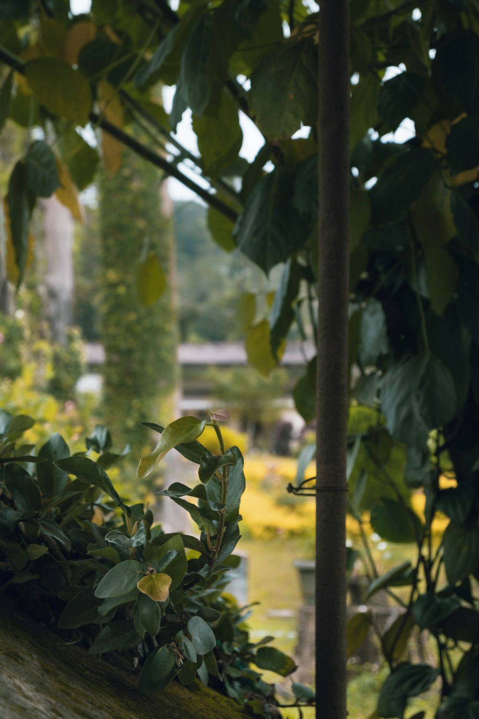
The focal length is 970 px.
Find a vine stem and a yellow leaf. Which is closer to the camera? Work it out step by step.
Vine stem: at (418, 298), depth ≈ 96.3 cm
Yellow leaf: at (115, 119), depth ≈ 110.1 cm
Comparison: 96.3 < 110.1
Answer: vine stem
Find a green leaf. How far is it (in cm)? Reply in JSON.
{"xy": [19, 216], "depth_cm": 95.2}
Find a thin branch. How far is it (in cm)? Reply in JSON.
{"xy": [176, 144], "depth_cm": 106.6}
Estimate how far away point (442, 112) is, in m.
0.95
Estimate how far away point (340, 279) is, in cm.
77.8
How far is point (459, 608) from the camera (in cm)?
98.5
